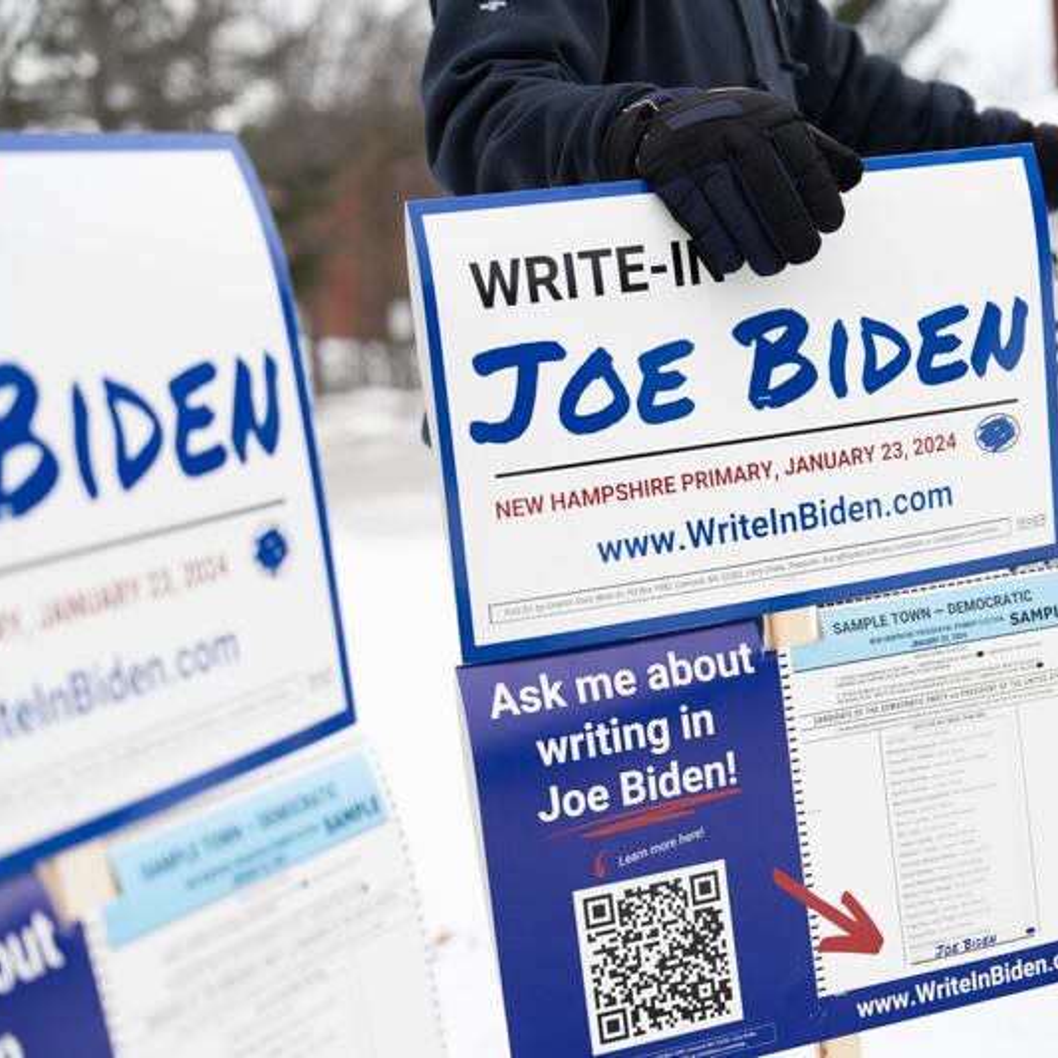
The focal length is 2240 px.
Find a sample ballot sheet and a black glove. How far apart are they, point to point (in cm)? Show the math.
Sample ballot sheet: at (951, 767), depth: about 185.1 cm
Black glove: at (737, 173), depth: about 170.6 cm
Offset across the image: about 49.9 cm
Depth offset = 185.1 - 170.6 = 14.5 cm
Total distance = sqrt(offset across the image^2 + depth offset^2) = sqrt(49.9^2 + 14.5^2) = 52.0 cm
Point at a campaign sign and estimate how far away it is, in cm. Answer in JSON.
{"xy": [737, 403], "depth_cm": 178.3}
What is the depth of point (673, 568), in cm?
177.9
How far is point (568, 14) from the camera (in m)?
1.897
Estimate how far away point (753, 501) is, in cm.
179.3
